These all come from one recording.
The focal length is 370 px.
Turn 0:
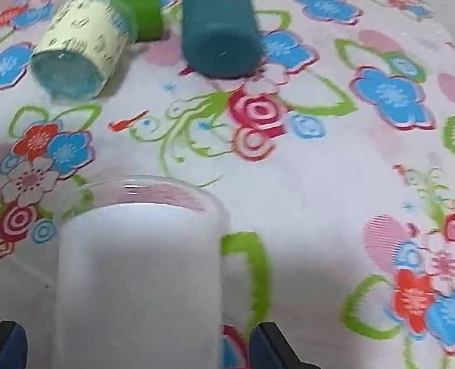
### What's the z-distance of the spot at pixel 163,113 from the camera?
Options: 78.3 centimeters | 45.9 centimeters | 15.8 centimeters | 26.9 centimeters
26.9 centimeters

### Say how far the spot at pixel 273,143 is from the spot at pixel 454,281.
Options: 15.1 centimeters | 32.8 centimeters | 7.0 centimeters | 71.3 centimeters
15.1 centimeters

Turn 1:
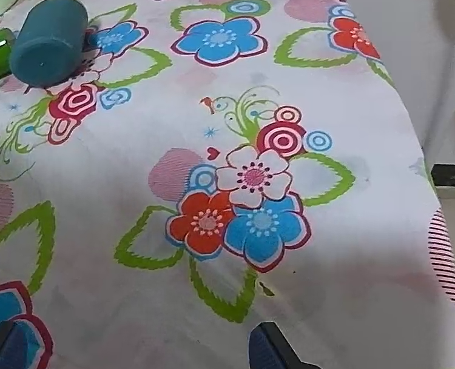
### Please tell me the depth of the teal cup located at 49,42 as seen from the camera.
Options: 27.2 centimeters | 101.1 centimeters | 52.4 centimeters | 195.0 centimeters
27.2 centimeters

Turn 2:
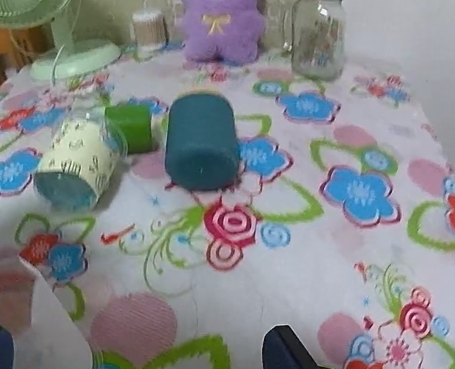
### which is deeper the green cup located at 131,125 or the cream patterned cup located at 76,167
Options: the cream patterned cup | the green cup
the green cup

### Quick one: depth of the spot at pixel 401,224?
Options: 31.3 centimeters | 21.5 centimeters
31.3 centimeters

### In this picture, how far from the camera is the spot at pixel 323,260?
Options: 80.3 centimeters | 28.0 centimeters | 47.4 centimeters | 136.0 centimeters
28.0 centimeters

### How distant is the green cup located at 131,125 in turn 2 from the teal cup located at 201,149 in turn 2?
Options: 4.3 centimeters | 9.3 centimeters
9.3 centimeters

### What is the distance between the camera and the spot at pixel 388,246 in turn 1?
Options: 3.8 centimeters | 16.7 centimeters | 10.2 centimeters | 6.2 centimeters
16.7 centimeters

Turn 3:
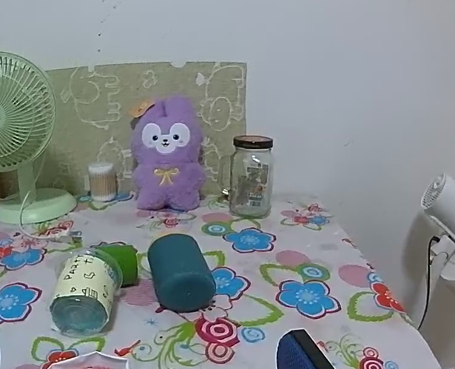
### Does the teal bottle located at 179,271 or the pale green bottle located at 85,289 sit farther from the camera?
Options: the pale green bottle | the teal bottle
the teal bottle

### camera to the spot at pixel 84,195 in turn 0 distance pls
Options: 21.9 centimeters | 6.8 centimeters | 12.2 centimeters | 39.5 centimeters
21.9 centimeters

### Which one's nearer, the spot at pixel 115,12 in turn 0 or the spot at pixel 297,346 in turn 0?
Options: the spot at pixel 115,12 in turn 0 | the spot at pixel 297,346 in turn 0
the spot at pixel 297,346 in turn 0

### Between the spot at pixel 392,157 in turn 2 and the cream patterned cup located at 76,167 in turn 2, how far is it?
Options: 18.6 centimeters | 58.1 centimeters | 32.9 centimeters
32.9 centimeters

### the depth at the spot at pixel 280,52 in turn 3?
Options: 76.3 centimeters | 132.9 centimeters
76.3 centimeters

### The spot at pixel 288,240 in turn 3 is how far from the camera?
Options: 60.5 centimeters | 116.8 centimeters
60.5 centimeters

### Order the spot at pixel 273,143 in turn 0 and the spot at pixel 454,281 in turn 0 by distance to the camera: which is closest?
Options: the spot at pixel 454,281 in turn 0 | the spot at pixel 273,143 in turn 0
the spot at pixel 454,281 in turn 0

